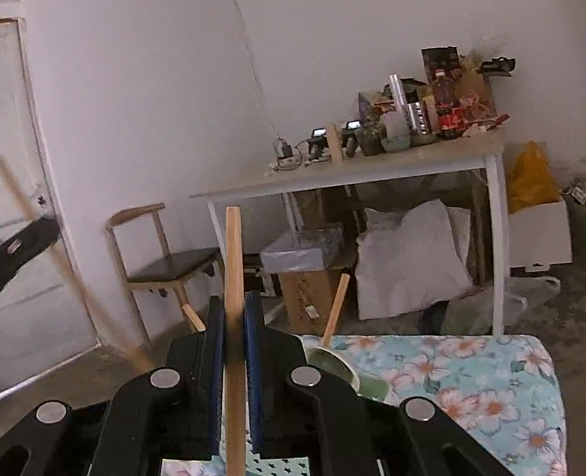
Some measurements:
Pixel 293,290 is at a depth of 159.2 cm.
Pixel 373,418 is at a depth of 7.7 cm.
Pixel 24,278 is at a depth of 150.3 cm.
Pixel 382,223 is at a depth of 165.8 cm.
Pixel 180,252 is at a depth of 185.7 cm.
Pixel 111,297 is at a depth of 174.6 cm.
